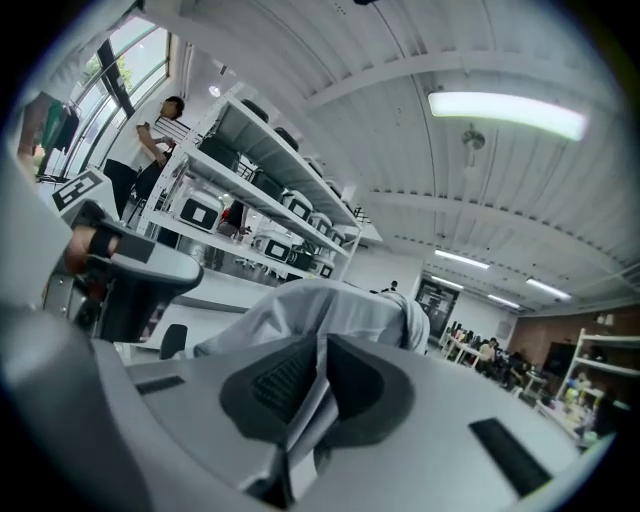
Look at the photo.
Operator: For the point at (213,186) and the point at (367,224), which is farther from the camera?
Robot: point at (367,224)
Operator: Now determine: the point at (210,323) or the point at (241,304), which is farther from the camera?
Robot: point at (210,323)
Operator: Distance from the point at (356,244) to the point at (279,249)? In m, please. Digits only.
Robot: 1.12
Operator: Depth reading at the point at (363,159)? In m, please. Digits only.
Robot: 2.13
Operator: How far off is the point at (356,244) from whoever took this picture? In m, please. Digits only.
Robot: 2.07
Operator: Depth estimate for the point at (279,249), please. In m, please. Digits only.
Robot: 1.38
